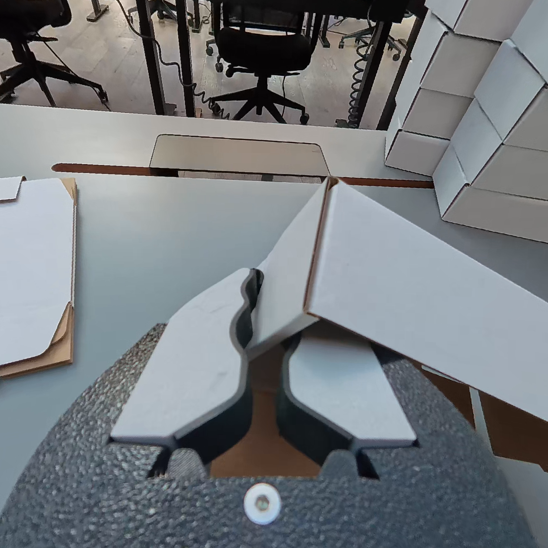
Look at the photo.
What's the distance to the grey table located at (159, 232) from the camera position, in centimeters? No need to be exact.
~33 cm
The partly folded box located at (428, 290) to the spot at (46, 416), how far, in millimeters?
~253 mm
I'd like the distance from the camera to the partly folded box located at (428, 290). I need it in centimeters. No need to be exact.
~9 cm
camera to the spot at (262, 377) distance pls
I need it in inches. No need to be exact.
~6 in
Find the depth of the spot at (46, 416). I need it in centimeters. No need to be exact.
~20 cm
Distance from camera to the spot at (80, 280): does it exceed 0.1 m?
Yep
